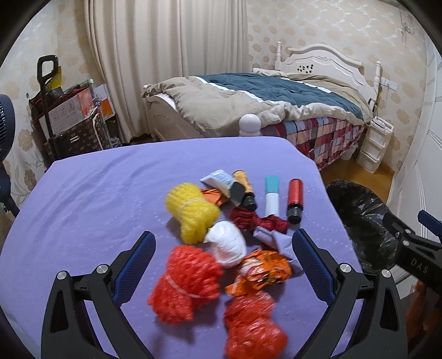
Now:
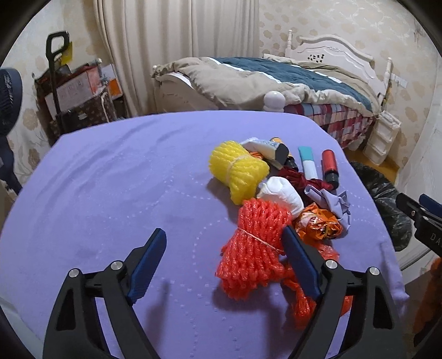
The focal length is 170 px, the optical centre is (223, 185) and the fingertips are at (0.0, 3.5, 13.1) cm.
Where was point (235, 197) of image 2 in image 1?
[184, 238]
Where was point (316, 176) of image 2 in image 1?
[276, 211]
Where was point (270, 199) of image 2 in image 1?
[210, 245]
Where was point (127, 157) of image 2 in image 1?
[104, 192]
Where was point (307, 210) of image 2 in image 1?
[251, 256]
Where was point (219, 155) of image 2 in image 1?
[172, 199]
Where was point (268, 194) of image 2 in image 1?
[209, 241]
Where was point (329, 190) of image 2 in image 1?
[285, 228]
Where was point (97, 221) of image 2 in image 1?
[79, 252]
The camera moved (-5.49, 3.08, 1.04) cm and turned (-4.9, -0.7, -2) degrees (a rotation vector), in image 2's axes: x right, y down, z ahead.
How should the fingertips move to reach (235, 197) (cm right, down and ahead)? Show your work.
Same point in image 1: (184, 238)
Lens distortion: small
Corrected for the turn = (184, 238) rotated by (4.9, 0.7, 2) degrees = (185, 221)
Disparity in x = 185 - 235 = -50 px
Pixels from centre = 185 - 223 = -38 px
Depth = (focal length * move right - pixels from centre * move ahead) / disparity = (170 * (-5.49) - (-38) * 1.04) / (-50) = (-933.3 - (-39.52)) / (-50) = -893.78 / (-50) = 17.9 cm
Right of the camera = (x - centre x) * depth / focal length = (235 - 223) * 17.9 / 170 = 1.3 cm
Down from the camera = (y - centre y) * depth / focal length = (197 - 185) * 17.9 / 170 = 1.3 cm
Offset = (right, down, depth) - fingertips = (1.3, 1.3, 17.9) - (0.0, 3.5, 13.1) = (1.3, -2.2, 4.8) cm
Between the fingers? no
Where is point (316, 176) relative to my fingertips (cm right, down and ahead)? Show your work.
Same point in image 1: (276, 211)
Lens distortion: too large to triangulate
Depth: about 20.9 cm
Right of the camera: about 12.9 cm
Down from the camera: about -1.3 cm
Offset = (right, down, depth) - fingertips = (12.9, -1.3, 20.9) - (0.0, 3.5, 13.1) = (12.9, -4.8, 7.8) cm
Between the fingers? no
